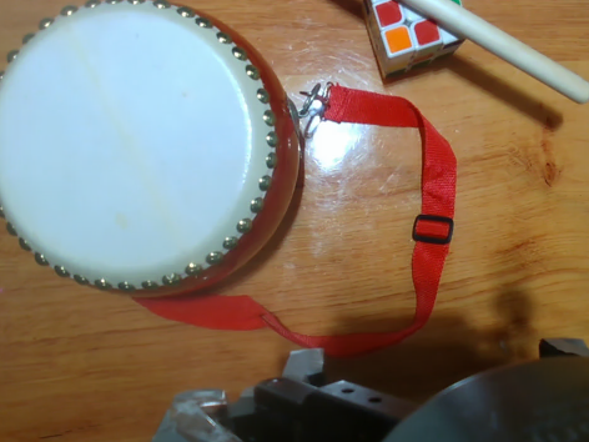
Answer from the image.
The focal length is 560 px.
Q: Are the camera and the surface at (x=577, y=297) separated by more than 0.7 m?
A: No
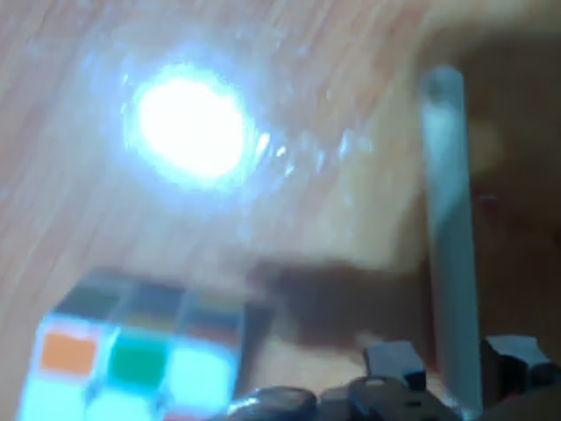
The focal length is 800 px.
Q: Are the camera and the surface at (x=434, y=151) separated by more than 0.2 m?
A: Yes
